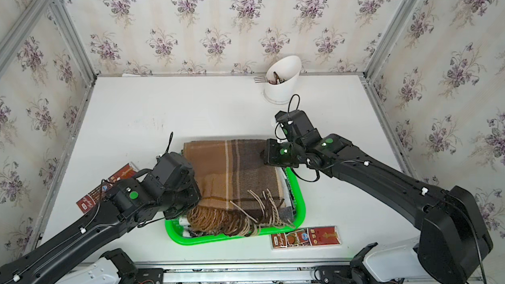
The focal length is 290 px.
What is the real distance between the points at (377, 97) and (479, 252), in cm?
86.6
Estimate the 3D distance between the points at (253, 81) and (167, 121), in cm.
35.6
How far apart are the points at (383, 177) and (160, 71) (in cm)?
96.0
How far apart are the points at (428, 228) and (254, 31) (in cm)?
85.7
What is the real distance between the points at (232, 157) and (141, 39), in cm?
61.2
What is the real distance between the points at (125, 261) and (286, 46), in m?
0.923
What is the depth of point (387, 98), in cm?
118.2
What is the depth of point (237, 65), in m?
1.251
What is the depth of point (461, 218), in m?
0.464
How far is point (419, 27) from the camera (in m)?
0.987
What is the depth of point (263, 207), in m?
0.752
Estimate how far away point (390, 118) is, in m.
1.150
